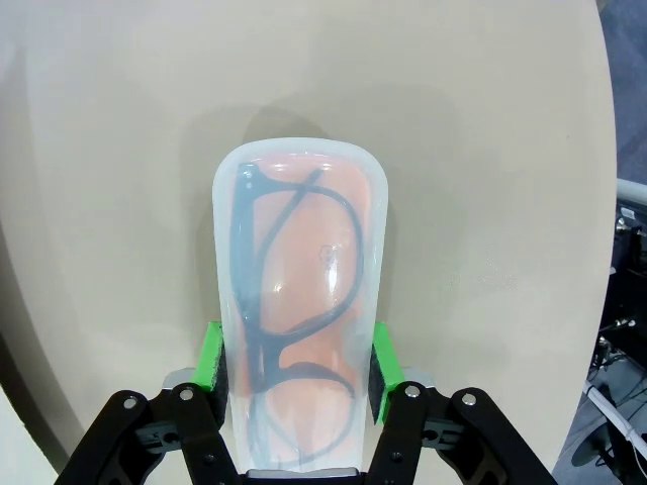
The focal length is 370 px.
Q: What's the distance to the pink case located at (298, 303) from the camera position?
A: Roughly 13.1 centimetres
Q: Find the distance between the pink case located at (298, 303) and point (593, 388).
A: Roughly 182.7 centimetres
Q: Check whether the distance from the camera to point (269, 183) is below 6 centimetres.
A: Nope
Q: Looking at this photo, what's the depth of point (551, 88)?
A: Roughly 14.1 centimetres
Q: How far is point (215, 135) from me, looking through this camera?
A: Roughly 13.9 centimetres
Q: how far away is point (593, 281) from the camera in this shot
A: Roughly 17.4 centimetres
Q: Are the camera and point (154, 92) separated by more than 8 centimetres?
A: Yep
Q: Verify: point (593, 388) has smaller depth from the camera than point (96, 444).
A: Nope
